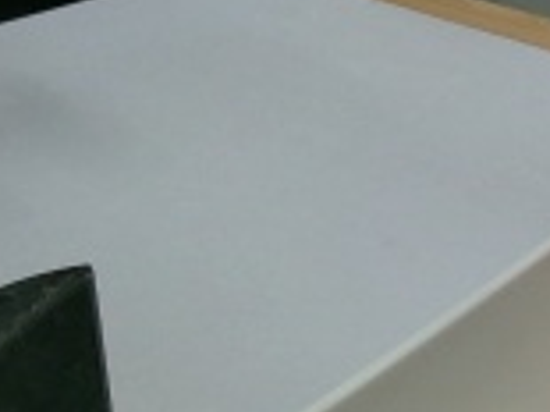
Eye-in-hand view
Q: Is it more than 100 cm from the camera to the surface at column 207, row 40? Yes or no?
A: no
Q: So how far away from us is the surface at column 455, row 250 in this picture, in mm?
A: Depth: 325 mm.
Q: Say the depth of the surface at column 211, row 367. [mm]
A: Approximately 287 mm.
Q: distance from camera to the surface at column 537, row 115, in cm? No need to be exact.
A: Maybe 42 cm.
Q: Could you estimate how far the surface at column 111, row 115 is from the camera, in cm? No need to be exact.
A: About 49 cm.
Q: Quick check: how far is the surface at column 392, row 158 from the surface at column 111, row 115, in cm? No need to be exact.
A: Approximately 18 cm.
